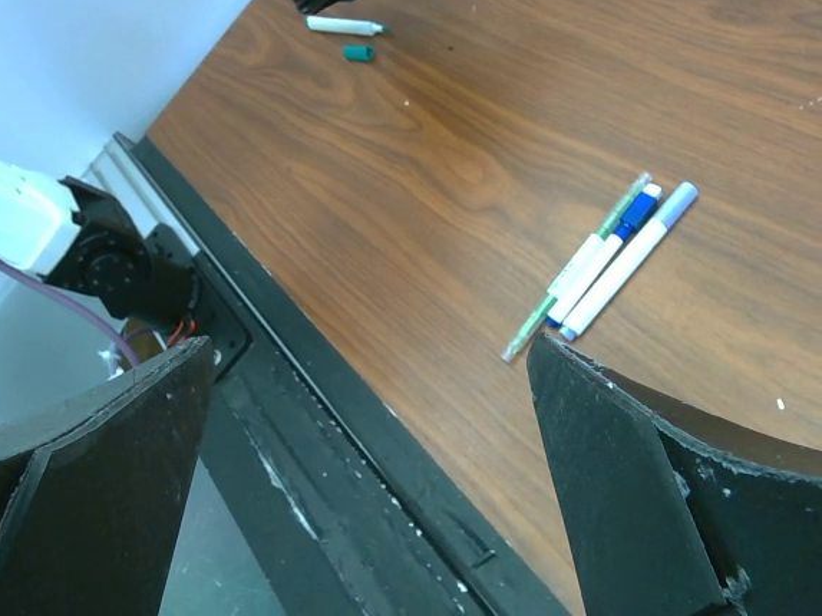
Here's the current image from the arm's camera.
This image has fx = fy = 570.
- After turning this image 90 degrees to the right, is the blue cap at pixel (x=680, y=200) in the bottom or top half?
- bottom
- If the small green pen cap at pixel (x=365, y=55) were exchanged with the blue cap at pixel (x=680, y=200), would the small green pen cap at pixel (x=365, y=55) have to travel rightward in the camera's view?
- yes
